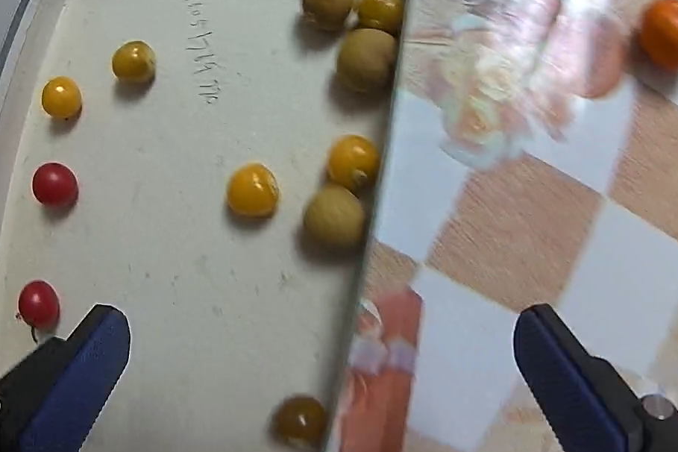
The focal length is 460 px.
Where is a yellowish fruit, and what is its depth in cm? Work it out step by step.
Position in the image: (353, 159)
Edges: (345, 187), (362, 136)
Span in the image = sqrt((362 - 345)^2 + (187 - 136)^2) = 54 px
Actual span: about 2.2 cm
Distance = focal length * actual span / span in the image = 460 * 2.2 / 54 = 18.7 cm
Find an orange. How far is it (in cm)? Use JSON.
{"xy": [673, 38], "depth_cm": 16.2}
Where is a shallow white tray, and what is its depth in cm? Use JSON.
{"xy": [238, 321], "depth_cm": 19.4}
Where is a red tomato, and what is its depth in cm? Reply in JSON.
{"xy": [55, 186], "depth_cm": 19.8}
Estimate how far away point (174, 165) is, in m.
0.208
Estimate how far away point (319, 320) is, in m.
0.191
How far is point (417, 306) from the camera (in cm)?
18.8
